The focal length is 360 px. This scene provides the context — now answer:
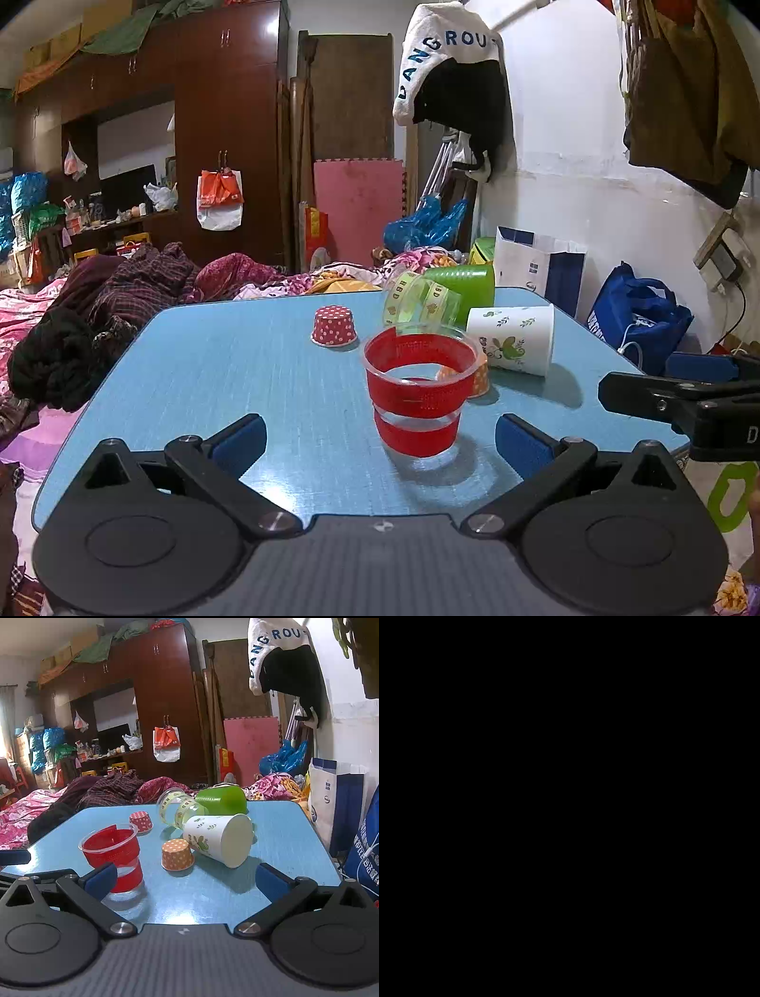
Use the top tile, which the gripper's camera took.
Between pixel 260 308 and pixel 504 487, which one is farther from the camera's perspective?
pixel 260 308

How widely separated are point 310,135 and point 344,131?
0.291m

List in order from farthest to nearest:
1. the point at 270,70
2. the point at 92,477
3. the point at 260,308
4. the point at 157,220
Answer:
1. the point at 157,220
2. the point at 270,70
3. the point at 260,308
4. the point at 92,477

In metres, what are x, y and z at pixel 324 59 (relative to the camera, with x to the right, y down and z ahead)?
(-0.457, -2.319, 2.247)

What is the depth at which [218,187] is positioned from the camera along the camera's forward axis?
2.105 m

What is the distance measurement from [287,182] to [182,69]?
1.274m

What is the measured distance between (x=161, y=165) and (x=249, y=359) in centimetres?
307.1

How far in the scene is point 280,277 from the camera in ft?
4.462

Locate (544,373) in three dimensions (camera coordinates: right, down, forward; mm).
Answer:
(152, 33, 301)

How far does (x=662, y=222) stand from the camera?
1.908ft

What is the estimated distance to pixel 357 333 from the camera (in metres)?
0.397

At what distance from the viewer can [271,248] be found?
2.415m

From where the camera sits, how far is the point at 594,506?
5.6 centimetres

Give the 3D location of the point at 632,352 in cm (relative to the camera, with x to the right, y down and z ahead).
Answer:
(50.0, 2.9, 57.1)

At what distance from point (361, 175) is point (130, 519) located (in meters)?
2.969

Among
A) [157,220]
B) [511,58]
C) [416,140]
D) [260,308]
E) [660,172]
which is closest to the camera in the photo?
[260,308]

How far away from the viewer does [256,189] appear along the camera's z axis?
87.36 inches

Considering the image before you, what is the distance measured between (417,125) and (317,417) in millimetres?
2965

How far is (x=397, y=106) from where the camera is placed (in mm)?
1147

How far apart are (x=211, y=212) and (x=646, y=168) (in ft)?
8.083

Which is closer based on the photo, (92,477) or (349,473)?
(92,477)

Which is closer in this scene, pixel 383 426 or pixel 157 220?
pixel 383 426

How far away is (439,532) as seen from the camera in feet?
0.185
